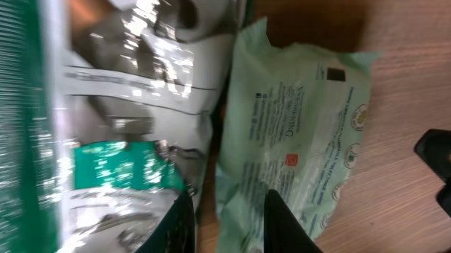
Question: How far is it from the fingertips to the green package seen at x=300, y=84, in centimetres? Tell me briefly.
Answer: My estimate: 5.3 cm.

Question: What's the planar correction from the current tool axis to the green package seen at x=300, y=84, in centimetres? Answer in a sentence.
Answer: The gripper should go 2.5 cm to the right and 4.5 cm up.

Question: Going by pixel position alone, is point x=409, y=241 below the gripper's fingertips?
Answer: Yes.

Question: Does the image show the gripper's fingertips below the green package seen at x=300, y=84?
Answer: Yes.

